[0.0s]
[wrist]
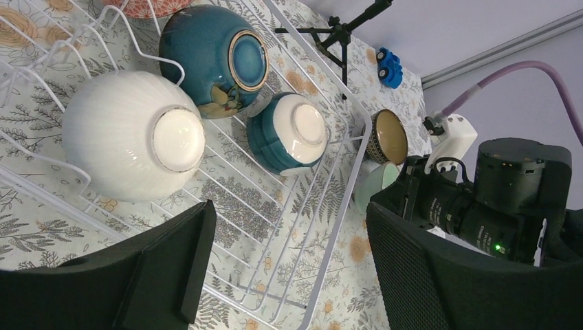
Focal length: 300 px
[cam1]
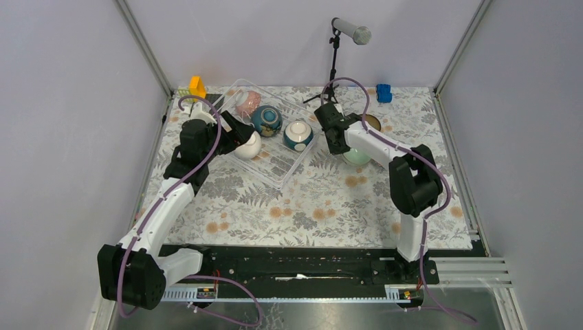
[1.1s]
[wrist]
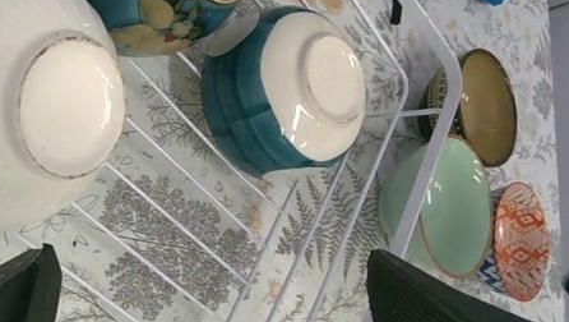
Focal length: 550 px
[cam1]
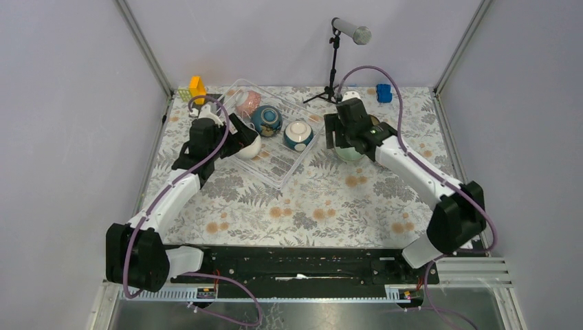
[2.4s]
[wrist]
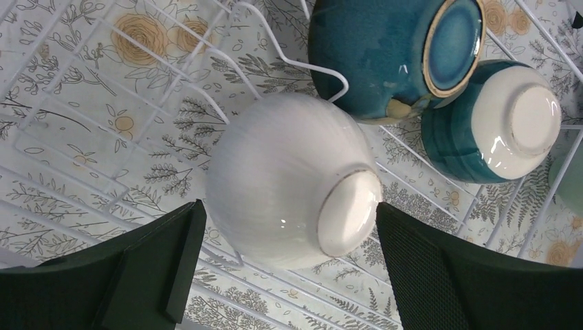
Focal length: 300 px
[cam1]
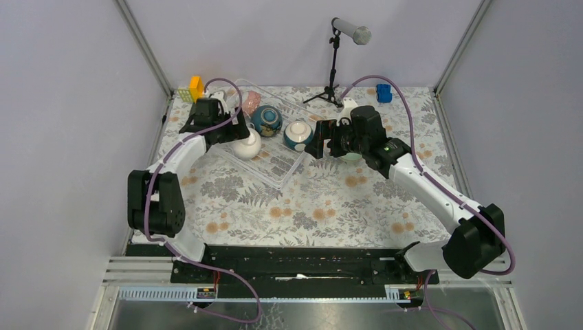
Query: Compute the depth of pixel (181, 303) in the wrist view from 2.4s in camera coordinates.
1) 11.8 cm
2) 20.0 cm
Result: 1
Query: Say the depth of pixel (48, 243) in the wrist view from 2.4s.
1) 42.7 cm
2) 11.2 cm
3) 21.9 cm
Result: 3
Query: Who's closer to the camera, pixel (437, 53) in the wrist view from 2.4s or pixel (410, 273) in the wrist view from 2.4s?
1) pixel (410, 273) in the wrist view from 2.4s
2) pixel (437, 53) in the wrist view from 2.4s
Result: 1
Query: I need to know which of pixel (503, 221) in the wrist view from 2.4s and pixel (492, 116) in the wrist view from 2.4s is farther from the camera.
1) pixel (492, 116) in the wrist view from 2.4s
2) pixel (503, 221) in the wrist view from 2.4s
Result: 2
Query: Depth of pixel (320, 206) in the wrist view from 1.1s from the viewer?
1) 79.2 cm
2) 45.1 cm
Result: 2
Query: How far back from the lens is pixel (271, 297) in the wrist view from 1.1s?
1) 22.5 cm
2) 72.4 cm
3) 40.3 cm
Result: 3
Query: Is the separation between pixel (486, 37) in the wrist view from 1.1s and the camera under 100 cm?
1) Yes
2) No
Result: 1
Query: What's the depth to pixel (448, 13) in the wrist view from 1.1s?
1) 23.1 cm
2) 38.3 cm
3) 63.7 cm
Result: 3
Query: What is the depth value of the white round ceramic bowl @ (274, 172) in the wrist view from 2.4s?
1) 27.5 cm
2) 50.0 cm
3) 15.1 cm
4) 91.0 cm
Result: 3
